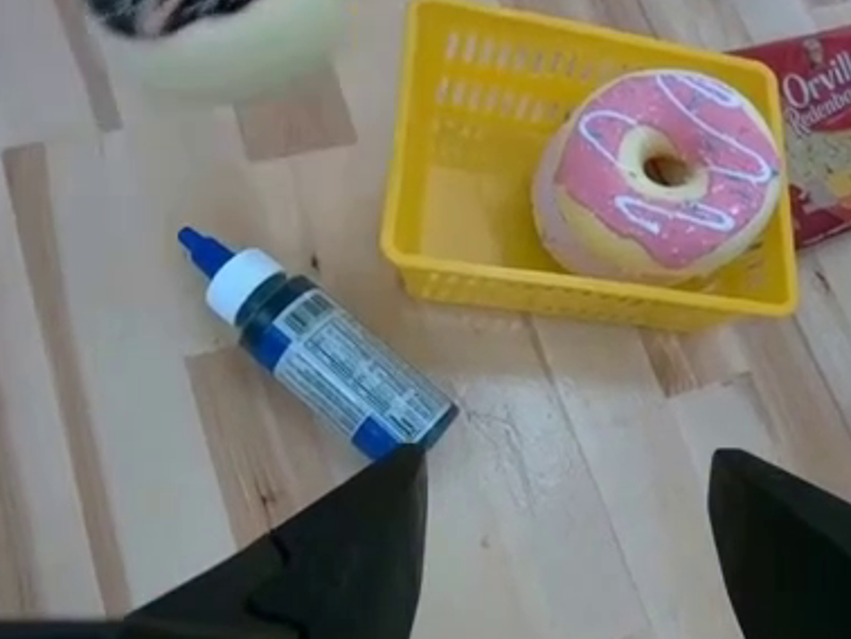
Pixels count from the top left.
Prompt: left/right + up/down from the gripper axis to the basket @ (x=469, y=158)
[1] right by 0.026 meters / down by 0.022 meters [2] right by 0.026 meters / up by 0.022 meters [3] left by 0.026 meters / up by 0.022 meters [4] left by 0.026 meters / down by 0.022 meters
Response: 3

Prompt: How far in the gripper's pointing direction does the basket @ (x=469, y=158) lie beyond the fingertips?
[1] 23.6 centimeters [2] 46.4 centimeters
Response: 1

